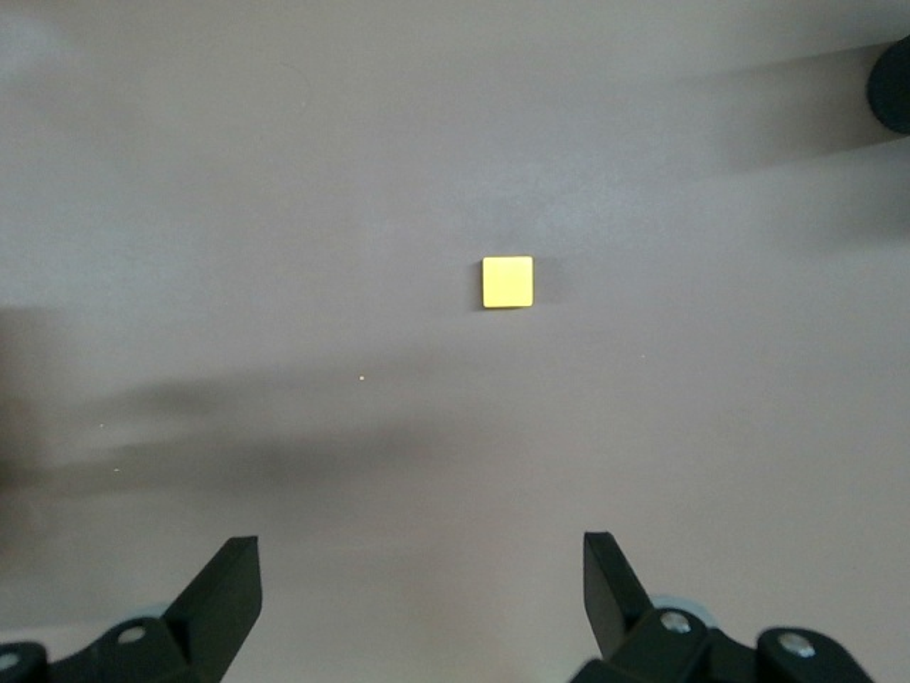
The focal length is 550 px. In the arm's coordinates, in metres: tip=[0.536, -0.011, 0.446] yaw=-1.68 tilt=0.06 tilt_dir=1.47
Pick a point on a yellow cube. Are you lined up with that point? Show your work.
Yellow cube: pixel (506, 273)
Going straight down, the gripper lands at: (467, 350)
Offset right in the picture ≈ 0.041 m
Offset up in the picture ≈ 0.083 m
Picture right, in the arm's axes = (cos(yaw), sin(yaw)) = (cos(-1.68), sin(-1.68)) = (-0.109, -0.994)
Picture up, in the arm's axes = (-sin(yaw), cos(yaw)) = (0.994, -0.109)
Move = offset right × picture right + offset up × picture up = 0.041 × (-0.109, -0.994) + 0.083 × (0.994, -0.109) = (0.078, -0.050) m
Goal = tip + move = (0.536, -0.011) + (0.078, -0.050) = (0.614, -0.061) m
Distance to move = √(0.078² + (-0.050)²) = 0.093 m
Lined up (within 0.02 m)? 0.093 ≥ 0.02, so no
